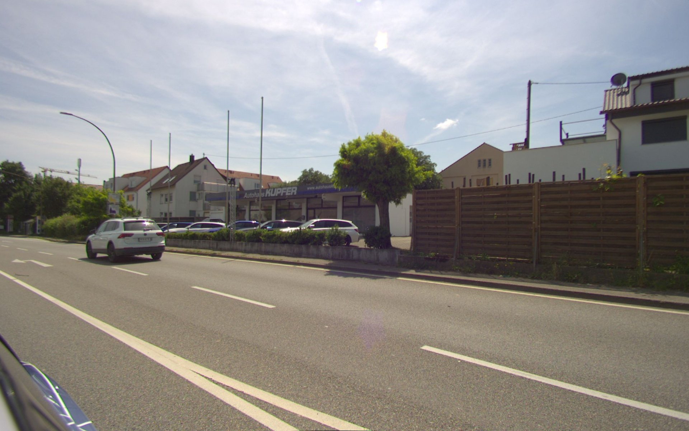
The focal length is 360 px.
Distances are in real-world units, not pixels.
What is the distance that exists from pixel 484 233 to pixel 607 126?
58.0 ft

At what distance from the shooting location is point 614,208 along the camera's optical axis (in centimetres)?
737

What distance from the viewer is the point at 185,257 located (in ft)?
52.9

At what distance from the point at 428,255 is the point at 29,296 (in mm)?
9350

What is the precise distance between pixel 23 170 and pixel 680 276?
96223mm

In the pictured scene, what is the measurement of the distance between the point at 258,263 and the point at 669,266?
11.0 metres

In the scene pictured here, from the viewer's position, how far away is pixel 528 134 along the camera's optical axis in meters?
25.2

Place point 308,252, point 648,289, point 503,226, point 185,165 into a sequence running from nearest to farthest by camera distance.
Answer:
point 648,289, point 503,226, point 308,252, point 185,165

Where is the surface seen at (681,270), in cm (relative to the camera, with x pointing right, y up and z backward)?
(636, -101, -665)

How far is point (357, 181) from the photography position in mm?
12042

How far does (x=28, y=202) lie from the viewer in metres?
63.4

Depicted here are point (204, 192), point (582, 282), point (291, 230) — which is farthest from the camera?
point (204, 192)

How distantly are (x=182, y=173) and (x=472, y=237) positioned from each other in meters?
55.8

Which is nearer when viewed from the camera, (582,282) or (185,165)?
(582,282)

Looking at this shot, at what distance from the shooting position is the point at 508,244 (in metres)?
8.72

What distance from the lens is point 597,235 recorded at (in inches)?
298

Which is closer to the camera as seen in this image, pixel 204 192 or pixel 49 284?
pixel 49 284

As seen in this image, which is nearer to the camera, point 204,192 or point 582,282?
point 582,282

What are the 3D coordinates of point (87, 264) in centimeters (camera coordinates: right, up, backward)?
(-952, -184, -1357)

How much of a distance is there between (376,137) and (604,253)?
6.99m

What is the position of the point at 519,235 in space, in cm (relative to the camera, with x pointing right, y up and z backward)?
(430, -48, -856)

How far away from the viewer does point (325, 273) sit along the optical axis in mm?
10045

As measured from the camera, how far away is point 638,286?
22.3 ft
